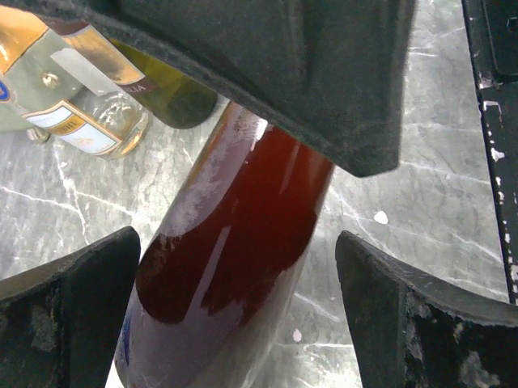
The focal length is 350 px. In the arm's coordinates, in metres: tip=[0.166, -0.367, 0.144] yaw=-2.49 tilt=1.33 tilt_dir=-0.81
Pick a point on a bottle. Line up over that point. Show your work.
Bottle: pixel (220, 266)
Going straight down, the gripper lands at: (237, 237)
Gap right in the image ~ 0.008 m, after correcting for the viewing angle (in raw pixels, the point is left of the landing spot)
Gap up in the image ~ -0.019 m
Image right, in the arm's axes = (cos(yaw), sin(yaw)) = (cos(-2.49), sin(-2.49)) = (-0.795, -0.606)
Image up, in the arm's axes = (-sin(yaw), cos(yaw)) = (0.606, -0.795)
Move = gap right * image right + gap up * image up = 0.008 * (-0.795, -0.606) + (-0.019) * (0.606, -0.795) = (-0.018, 0.010) m
Target = tip + move = (0.166, -0.367) + (-0.018, 0.010) = (0.148, -0.357) m
Length of the move = sqrt((-0.018)**2 + 0.010**2) = 0.021 m
Lined up before moving (within 0.02 m)? 0.021 >= 0.02, so no
